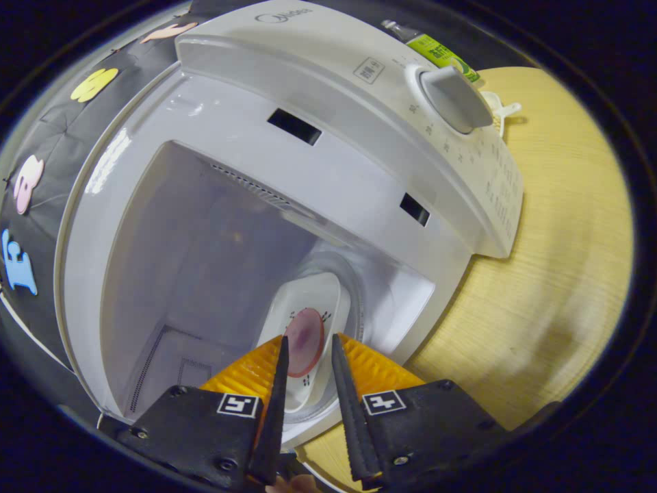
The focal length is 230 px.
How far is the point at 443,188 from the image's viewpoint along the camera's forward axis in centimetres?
9.2

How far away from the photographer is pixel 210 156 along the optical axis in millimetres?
70

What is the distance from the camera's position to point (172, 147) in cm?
6.5

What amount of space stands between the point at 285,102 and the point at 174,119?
0.048 meters

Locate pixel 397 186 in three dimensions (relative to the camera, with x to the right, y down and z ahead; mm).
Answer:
(37, -35, 107)

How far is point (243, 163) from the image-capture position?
0.076 metres

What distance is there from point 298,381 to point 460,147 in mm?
194

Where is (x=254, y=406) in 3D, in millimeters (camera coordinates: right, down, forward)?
(-23, 63, 53)

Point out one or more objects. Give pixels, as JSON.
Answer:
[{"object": "white plate", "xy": [312, 294]}]

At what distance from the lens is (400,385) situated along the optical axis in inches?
2.97

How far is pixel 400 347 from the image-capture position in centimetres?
13.8

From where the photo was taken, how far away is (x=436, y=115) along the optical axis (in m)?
0.066

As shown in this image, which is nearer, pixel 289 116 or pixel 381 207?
pixel 289 116

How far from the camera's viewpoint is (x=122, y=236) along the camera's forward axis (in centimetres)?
6.3

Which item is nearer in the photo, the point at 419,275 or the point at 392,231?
the point at 392,231

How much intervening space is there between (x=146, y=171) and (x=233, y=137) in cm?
3.8

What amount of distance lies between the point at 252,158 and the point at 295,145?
2.0 centimetres

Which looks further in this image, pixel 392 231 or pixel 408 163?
pixel 392 231
